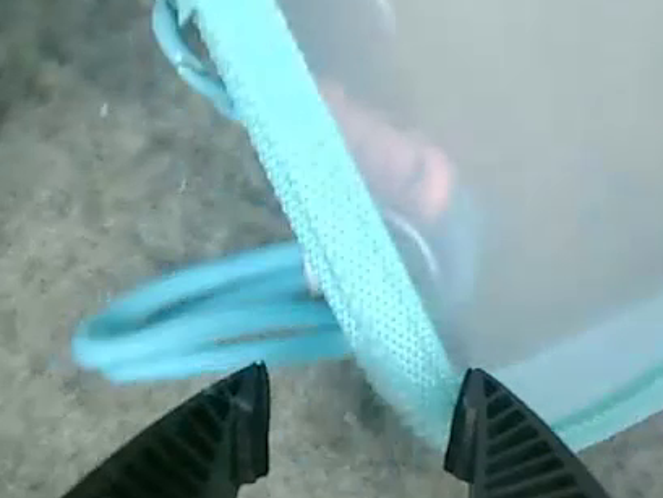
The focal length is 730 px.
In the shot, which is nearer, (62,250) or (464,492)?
(62,250)

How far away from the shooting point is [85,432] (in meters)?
0.159

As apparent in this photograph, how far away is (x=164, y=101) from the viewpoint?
142mm

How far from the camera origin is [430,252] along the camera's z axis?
15.4 centimetres

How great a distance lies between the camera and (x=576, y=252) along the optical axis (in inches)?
6.13

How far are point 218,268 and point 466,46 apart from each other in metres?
0.066

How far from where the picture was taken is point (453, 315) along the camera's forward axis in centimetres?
15.8

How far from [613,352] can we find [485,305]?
0.032 metres

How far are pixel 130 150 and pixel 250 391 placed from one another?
0.056 metres

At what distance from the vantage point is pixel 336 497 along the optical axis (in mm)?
168

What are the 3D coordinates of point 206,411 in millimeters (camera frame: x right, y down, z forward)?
(-20, 26, 115)

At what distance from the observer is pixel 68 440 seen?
0.160m

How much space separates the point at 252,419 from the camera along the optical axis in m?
0.118

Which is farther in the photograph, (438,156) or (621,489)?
(621,489)

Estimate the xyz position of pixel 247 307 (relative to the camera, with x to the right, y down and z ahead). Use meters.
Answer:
(-0.017, 0.012, 0.149)

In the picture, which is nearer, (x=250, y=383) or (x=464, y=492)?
(x=250, y=383)

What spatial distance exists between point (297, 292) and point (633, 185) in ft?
0.240
